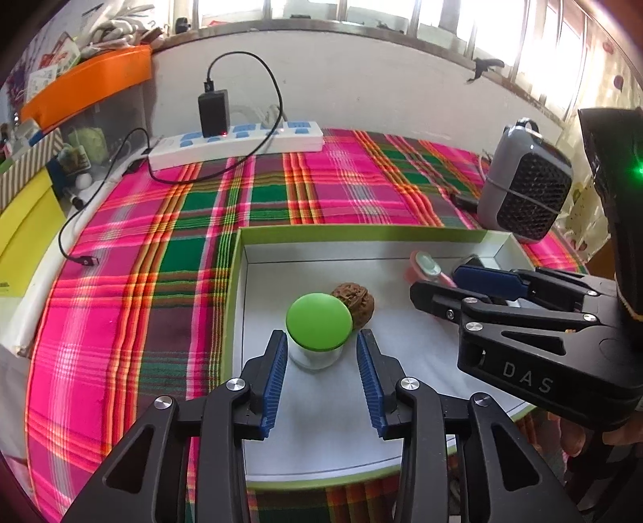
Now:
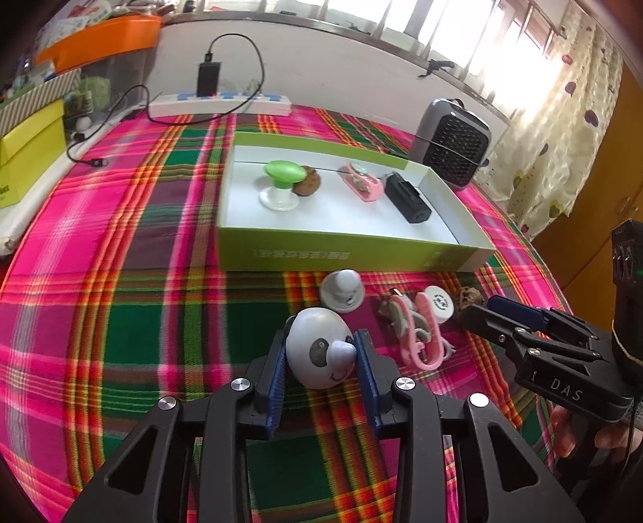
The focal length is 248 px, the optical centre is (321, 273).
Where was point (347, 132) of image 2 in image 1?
[398, 168]
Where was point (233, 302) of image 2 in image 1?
[265, 508]
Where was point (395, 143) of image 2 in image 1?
[454, 172]
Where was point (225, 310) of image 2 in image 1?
[257, 516]
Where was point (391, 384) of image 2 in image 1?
on the gripper
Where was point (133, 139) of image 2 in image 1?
[129, 214]
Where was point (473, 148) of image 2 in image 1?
[555, 194]
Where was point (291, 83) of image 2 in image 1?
[320, 101]
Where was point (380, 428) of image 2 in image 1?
on the gripper
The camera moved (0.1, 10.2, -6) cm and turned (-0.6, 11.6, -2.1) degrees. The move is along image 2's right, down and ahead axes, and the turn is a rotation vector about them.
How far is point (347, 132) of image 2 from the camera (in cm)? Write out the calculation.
Match in image 1: (398, 168)
Lens distortion: too large to triangulate
Estimated depth ≈ 38.7 cm
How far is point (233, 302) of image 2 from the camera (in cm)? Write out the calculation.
Match in image 1: (265, 508)
Lens distortion: too large to triangulate
Estimated depth ≈ 13.5 cm
